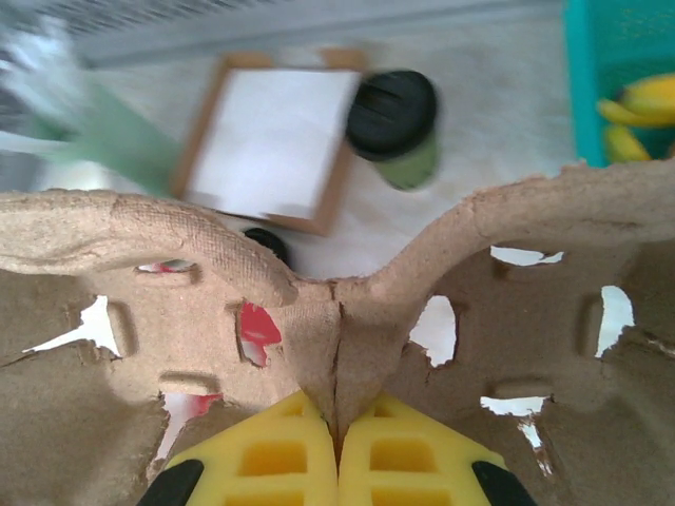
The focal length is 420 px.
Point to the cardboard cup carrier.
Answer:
(507, 264)

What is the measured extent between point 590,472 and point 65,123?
605mm

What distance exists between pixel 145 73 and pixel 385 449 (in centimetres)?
77.9

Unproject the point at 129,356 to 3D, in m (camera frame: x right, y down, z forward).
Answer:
(-0.062, 0.030, 0.123)

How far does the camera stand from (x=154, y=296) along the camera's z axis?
0.110m

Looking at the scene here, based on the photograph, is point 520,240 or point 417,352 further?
point 417,352

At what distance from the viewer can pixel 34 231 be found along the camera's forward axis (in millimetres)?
73

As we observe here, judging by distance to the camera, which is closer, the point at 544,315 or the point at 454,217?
the point at 454,217

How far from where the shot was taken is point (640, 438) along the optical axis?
0.316 feet

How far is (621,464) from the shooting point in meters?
0.098

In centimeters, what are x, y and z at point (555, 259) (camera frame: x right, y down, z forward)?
(4.9, 0.1, 9.2)

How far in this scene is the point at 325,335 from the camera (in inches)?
2.97

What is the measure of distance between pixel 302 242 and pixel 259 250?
41.3 centimetres

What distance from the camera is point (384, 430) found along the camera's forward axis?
72 mm

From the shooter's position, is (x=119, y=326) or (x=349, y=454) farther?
(x=119, y=326)

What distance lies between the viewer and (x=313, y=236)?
0.482 metres

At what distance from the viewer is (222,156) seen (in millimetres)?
528

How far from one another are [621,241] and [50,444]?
14.9 cm
